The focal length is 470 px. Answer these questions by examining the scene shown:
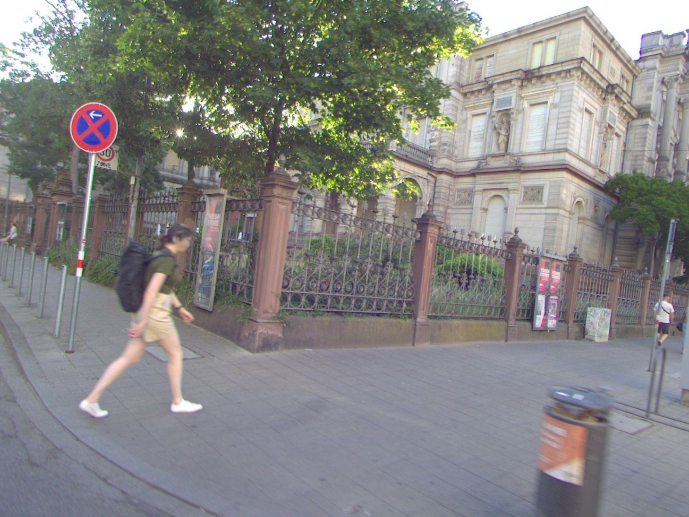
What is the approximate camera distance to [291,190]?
22.8 ft

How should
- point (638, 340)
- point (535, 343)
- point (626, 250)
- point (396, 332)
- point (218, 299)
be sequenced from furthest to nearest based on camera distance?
1. point (626, 250)
2. point (638, 340)
3. point (535, 343)
4. point (396, 332)
5. point (218, 299)

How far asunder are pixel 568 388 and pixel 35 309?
9045 mm

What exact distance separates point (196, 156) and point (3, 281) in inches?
250

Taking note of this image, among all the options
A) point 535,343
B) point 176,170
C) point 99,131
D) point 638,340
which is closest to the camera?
point 99,131

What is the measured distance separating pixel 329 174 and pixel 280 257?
234cm

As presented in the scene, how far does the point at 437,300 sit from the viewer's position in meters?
9.53

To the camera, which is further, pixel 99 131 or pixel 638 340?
pixel 638 340

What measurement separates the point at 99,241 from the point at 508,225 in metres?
21.1

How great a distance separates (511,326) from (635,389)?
3.78 meters

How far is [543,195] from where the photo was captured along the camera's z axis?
25.7 meters

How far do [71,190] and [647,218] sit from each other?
27.9 meters

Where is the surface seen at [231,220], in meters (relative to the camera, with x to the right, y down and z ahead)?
(-1.90, -0.61, 8.07)

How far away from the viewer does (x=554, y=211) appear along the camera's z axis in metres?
25.1

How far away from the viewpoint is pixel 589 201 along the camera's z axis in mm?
27074

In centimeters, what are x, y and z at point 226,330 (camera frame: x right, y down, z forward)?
(-185, 109, 749)

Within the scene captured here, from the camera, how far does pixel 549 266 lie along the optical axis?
1222cm

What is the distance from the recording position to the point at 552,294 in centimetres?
1218

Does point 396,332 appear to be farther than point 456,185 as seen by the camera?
No

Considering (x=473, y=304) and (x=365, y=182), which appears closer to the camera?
(x=365, y=182)

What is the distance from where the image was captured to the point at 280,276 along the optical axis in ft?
22.8

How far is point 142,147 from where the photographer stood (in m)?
11.3

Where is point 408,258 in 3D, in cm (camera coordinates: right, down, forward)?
(143, 0, 1031)
